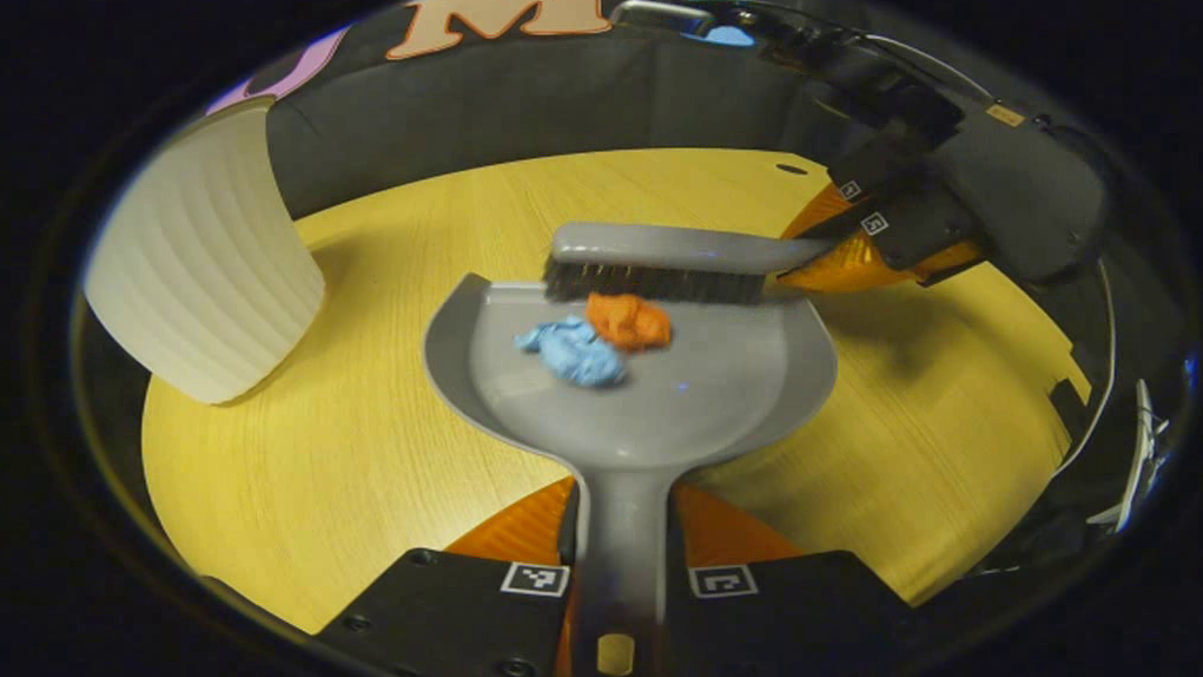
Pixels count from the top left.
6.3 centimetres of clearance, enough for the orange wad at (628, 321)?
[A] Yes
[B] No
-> [A]
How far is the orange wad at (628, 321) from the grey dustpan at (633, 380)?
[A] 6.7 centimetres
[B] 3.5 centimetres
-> [B]
